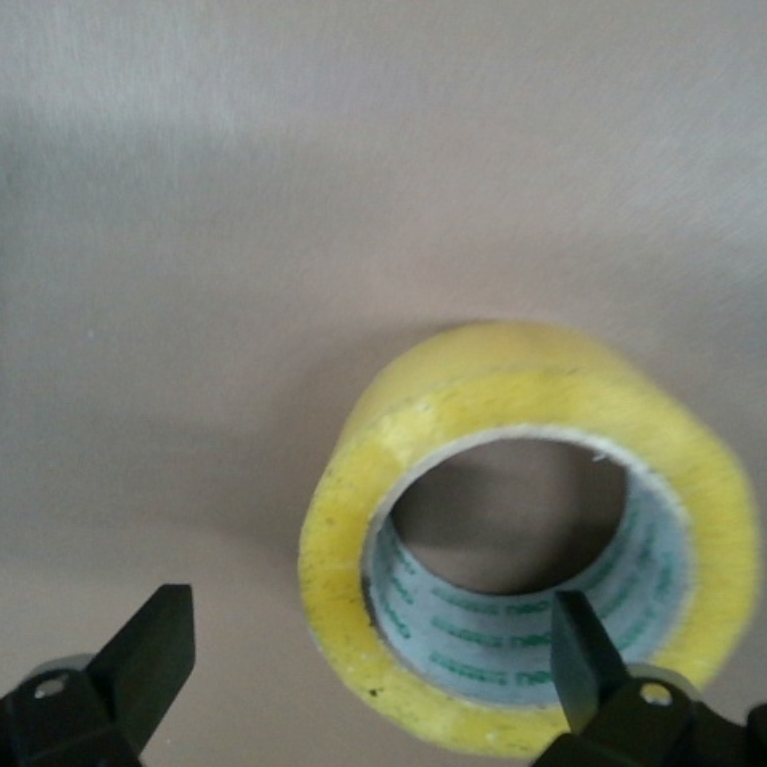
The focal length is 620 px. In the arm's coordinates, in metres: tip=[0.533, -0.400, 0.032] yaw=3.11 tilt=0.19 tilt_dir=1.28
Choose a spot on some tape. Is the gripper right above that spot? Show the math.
Tape: pixel (445, 659)
Going straight down, the gripper lands at: (373, 624)
Offset right in the picture ≈ 0.018 m
Offset up in the picture ≈ -0.013 m
Picture right, in the arm's axes = (cos(yaw), sin(yaw)) = (cos(3.11), sin(3.11)) = (-1.000, 0.032)
Picture up, in the arm's axes = (-sin(yaw), cos(yaw)) = (-0.032, -1.000)
Move = offset right * picture right + offset up * picture up = 0.018 * (-1.000, 0.032) + (-0.013) * (-0.032, -1.000) = (-0.018, 0.014) m
New position = tip + move = (0.533, -0.400) + (-0.018, 0.014) = (0.515, -0.386) m
Distance to move = sqrt((-0.018)^2 + 0.014^2) = 0.023 m
Lined up (within 0.02 m)? 0.023 >= 0.02, so no
